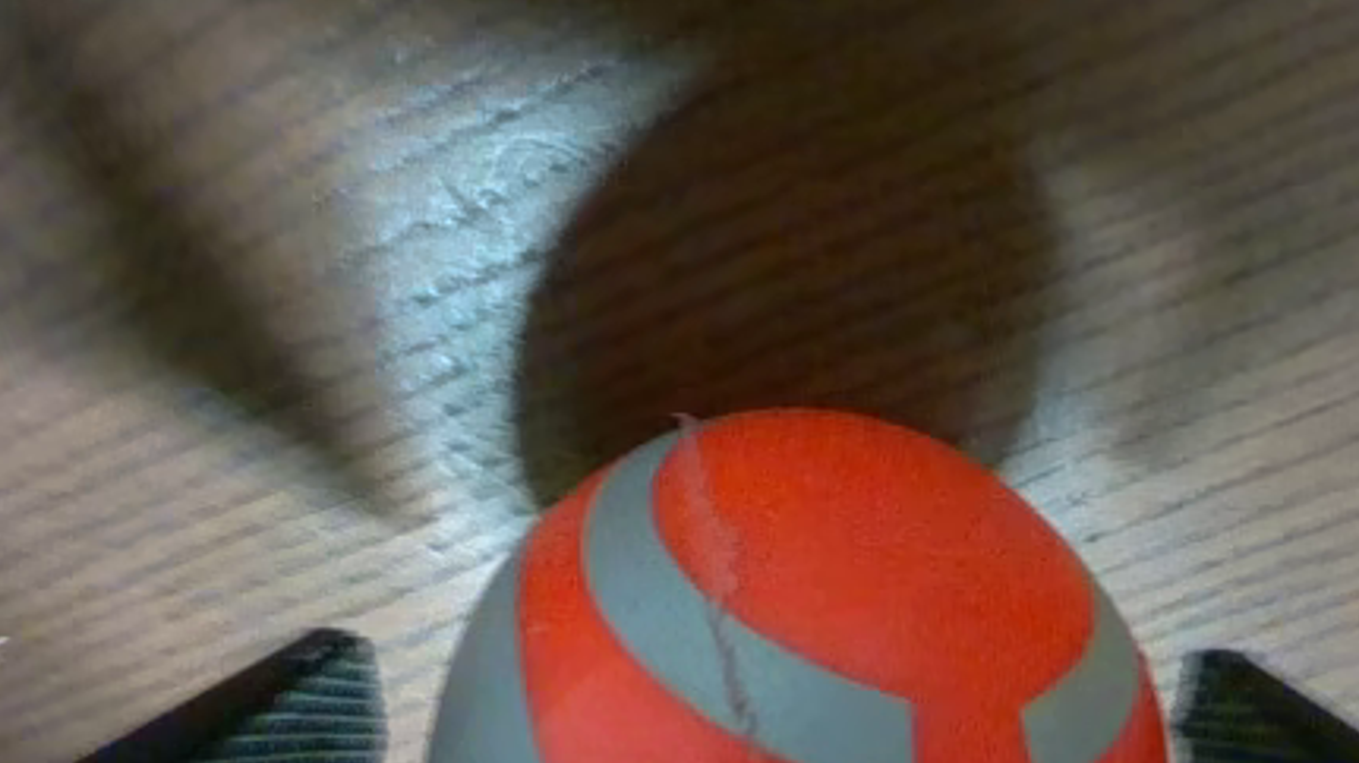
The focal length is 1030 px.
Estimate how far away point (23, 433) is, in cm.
9.8
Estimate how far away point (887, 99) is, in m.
0.085
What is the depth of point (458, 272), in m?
0.092
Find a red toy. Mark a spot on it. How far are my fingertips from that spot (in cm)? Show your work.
Where the fingertips would meet: at (767, 721), depth ≈ 9.5 cm
Red toy: at (802, 701), depth ≈ 6.1 cm
Forward = object depth - fingertip depth = 6.1 - 9.5 = -3.4 cm
Right of the fingertips ≈ 0.2 cm
Down from the fingertips ≈ -1.4 cm
Straight-line distance = √(forward² + right² + down²) = √((-3.4)² + 0.2² + (-1.4)²) = 3.7 cm
